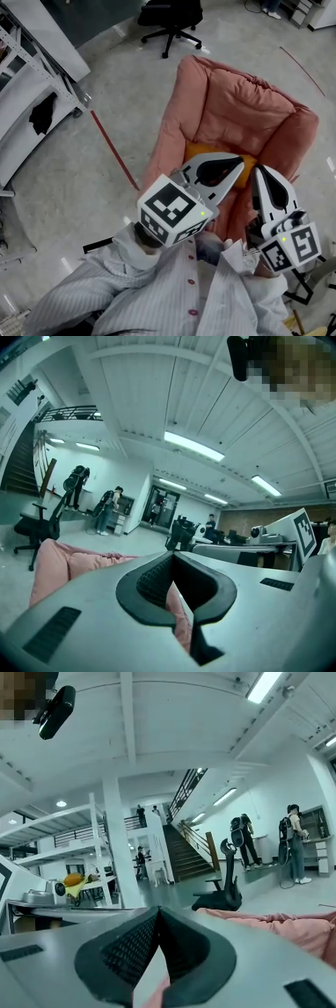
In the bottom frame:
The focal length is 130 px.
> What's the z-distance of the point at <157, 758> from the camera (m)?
2.13 meters
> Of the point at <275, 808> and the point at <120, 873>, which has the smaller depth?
the point at <120, 873>
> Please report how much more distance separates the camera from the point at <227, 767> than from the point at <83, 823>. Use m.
0.84 meters
